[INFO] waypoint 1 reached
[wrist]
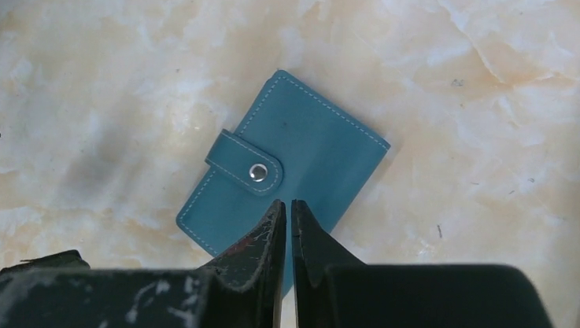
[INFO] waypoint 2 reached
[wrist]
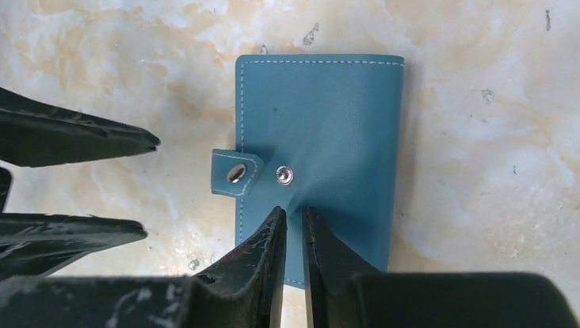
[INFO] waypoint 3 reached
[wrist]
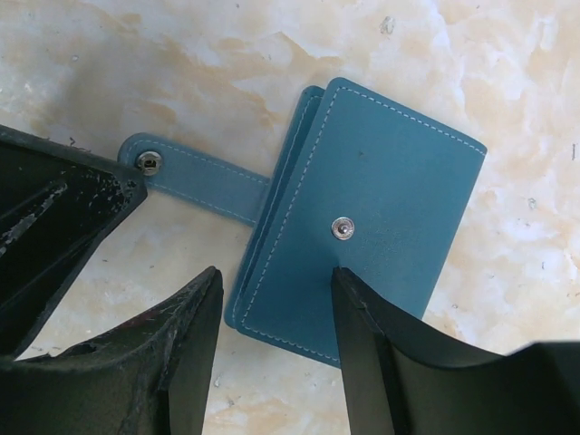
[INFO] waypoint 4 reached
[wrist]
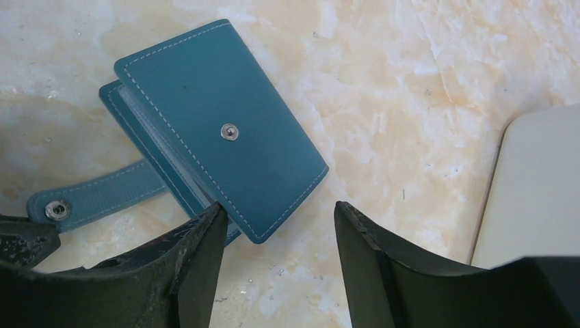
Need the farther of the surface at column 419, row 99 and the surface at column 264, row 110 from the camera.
The surface at column 419, row 99, it's more distant.
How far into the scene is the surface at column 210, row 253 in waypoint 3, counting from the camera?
Looks like 16.1 centimeters.
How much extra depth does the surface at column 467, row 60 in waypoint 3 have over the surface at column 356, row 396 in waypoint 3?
The surface at column 467, row 60 in waypoint 3 is farther by 6.9 centimeters.
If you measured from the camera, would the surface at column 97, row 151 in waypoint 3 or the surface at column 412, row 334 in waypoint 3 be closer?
The surface at column 412, row 334 in waypoint 3 is closer.
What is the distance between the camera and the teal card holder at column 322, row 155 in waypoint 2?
About 15.2 centimeters.
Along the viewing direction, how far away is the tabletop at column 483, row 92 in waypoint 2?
I'd estimate 12.9 centimeters.
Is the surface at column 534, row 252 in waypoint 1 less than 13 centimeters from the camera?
no
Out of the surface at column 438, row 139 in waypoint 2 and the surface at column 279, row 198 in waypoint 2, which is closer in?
I'd say the surface at column 438, row 139 in waypoint 2.
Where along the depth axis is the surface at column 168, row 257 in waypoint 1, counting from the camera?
The camera is 21.0 centimeters from the surface at column 168, row 257 in waypoint 1.
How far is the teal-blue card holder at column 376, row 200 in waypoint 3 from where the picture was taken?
About 14.9 centimeters from the camera.
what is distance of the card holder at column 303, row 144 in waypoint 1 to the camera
I'd say 18.0 centimeters.
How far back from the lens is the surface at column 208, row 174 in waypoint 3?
The depth is 15.7 centimeters.
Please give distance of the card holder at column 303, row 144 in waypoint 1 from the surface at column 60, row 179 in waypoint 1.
It's about 16.2 centimeters.
